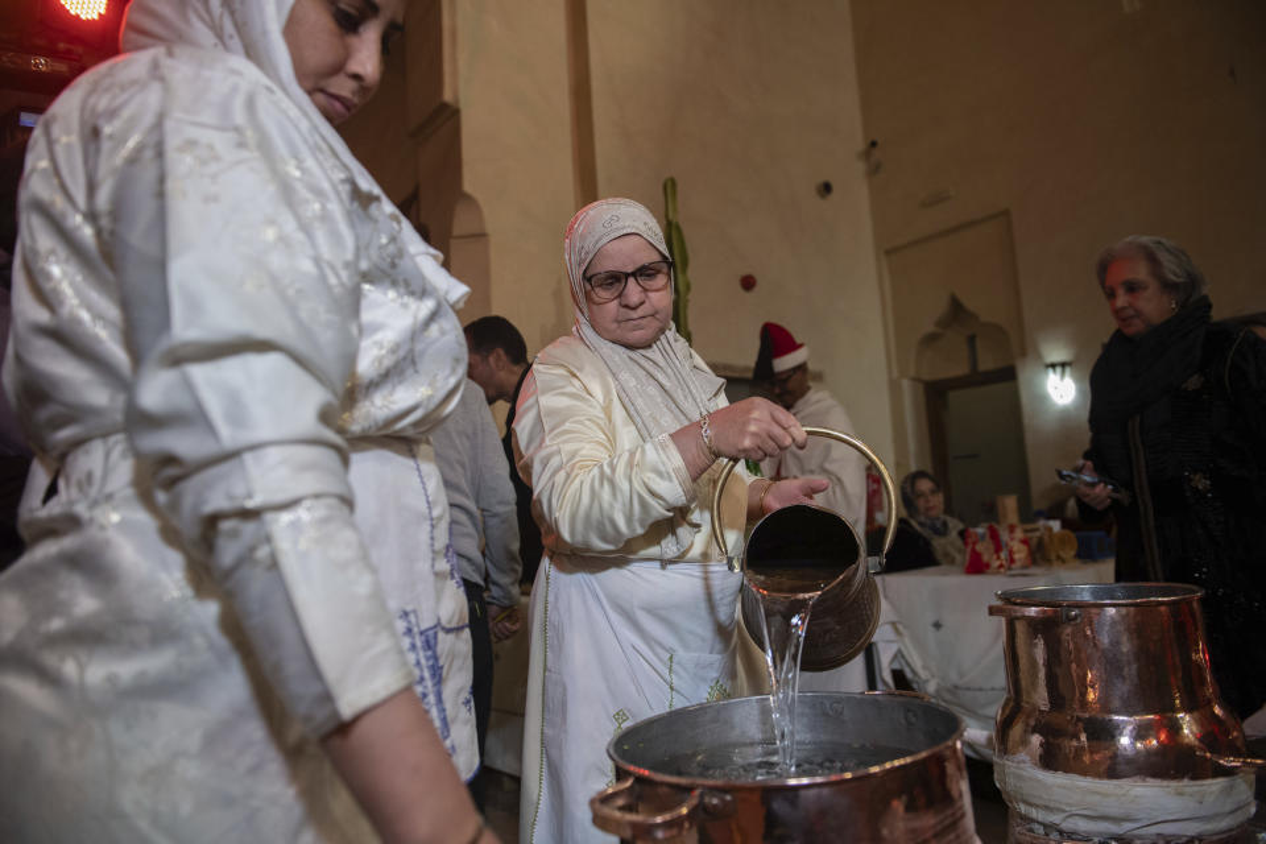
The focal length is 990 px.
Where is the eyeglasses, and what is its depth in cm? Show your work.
Location: (620, 278)
Edge pixels: (590, 288), (671, 271)
Span in the image = sqrt((671 - 590)^2 + (288 - 271)^2) = 83 px
Physical span: about 14.2 cm
Depth = focal length * physical span / span in the image = 990 * 14.2 / 83 = 169.4 cm
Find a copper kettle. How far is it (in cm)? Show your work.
Location: (826, 546)
Edge pixels: (805, 430), (844, 662)
Span in the image = sqrt((844 - 805)^2 + (662 - 430)^2) = 235 px
Physical span: about 33.1 cm
Depth = focal length * physical span / span in the image = 990 * 33.1 / 235 = 139.4 cm
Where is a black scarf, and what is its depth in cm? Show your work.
Location: (1146, 367)
Edge pixels: (1091, 418), (1212, 306)
Span in the image = sqrt((1212 - 1091)^2 + (418 - 306)^2) = 165 px
Physical span: about 39.3 cm
Depth = focal length * physical span / span in the image = 990 * 39.3 / 165 = 235.8 cm
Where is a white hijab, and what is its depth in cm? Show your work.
Location: (650, 367)
Edge pixels: (595, 203), (690, 543)
Span in the image = sqrt((690 - 595)^2 + (543 - 203)^2) = 353 px
Physical span: about 60.3 cm
Depth = focal length * physical span / span in the image = 990 * 60.3 / 353 = 169.1 cm
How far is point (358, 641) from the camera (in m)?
0.771
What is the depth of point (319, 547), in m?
0.769
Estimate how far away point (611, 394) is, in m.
1.633
